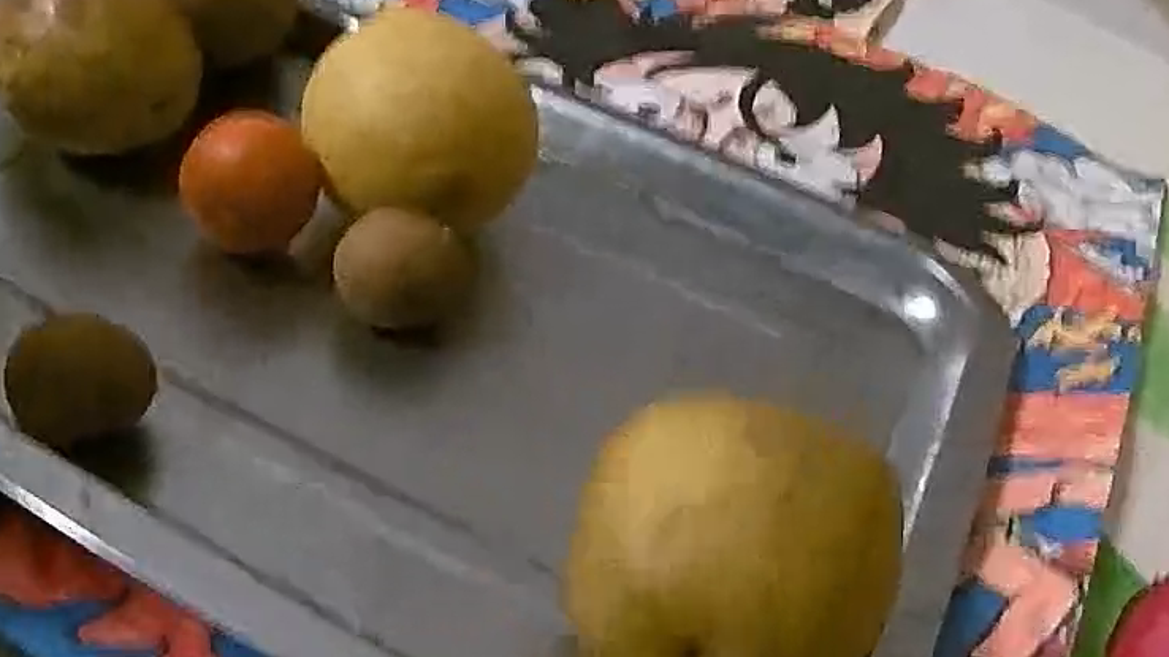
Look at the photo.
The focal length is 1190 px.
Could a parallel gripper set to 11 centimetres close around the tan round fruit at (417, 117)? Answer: yes
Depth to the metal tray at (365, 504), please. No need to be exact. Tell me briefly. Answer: Relative to the camera, the metal tray at (365, 504) sits at a depth of 23 centimetres.
